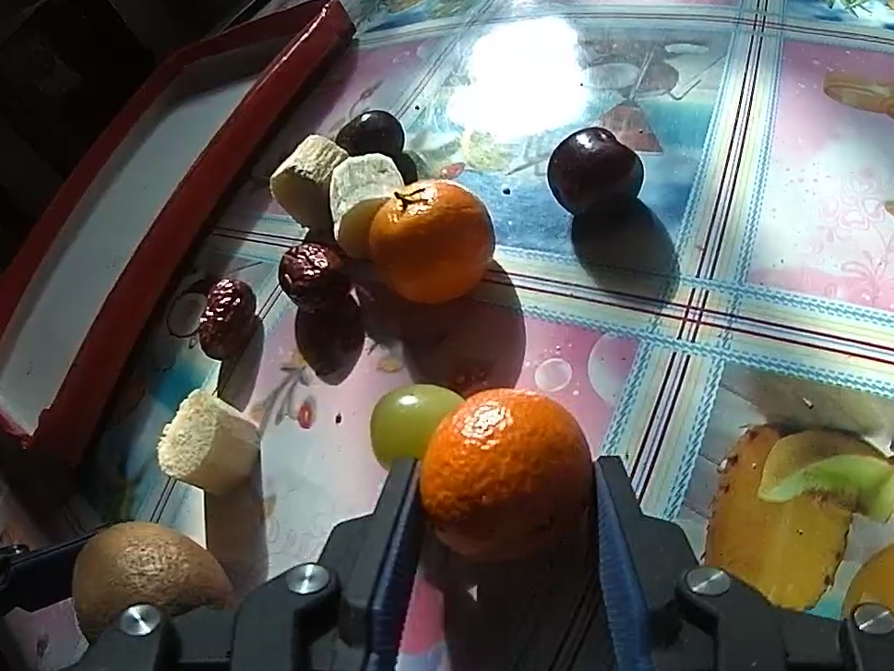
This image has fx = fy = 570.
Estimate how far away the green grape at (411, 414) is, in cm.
13.3
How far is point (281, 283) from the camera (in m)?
0.177
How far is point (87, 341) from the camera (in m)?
0.178
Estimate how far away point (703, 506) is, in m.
0.115
